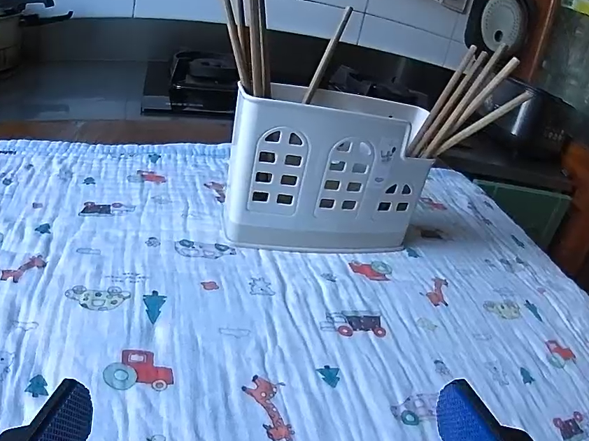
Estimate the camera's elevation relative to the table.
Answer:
about 0.229 m
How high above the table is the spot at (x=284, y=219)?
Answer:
about 0.031 m
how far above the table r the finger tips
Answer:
about 0.125 m
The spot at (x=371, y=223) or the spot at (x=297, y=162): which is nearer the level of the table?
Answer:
the spot at (x=371, y=223)
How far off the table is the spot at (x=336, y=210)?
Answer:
about 0.045 m
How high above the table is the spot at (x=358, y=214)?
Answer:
about 0.042 m
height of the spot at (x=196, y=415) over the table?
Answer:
about 0.000 m
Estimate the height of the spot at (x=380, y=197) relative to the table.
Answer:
about 0.062 m
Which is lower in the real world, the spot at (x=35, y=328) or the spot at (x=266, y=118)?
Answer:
the spot at (x=35, y=328)
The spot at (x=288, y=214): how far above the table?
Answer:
about 0.037 m
